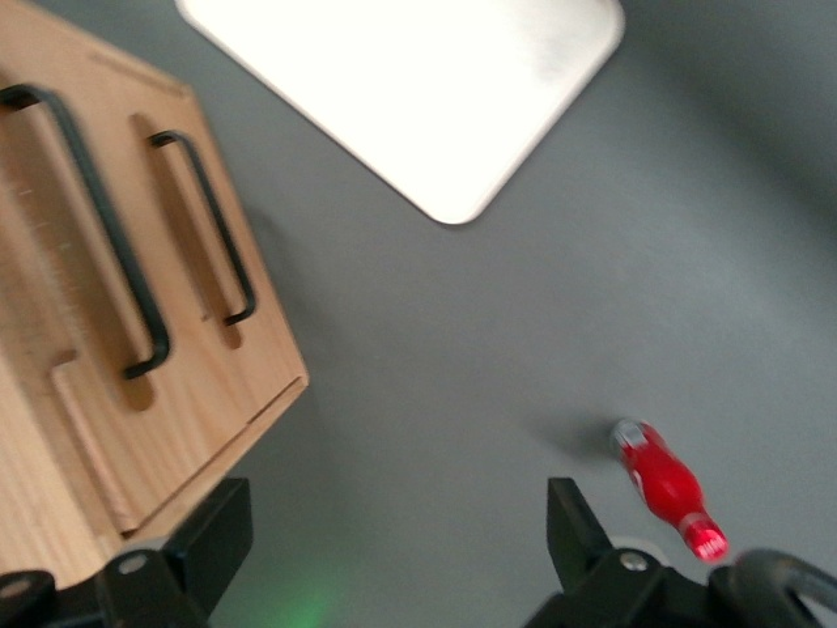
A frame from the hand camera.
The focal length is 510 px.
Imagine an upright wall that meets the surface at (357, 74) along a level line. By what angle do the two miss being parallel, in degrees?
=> about 89°
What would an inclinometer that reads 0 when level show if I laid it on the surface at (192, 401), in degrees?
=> about 88°
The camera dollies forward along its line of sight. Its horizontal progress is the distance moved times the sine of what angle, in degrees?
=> about 12°
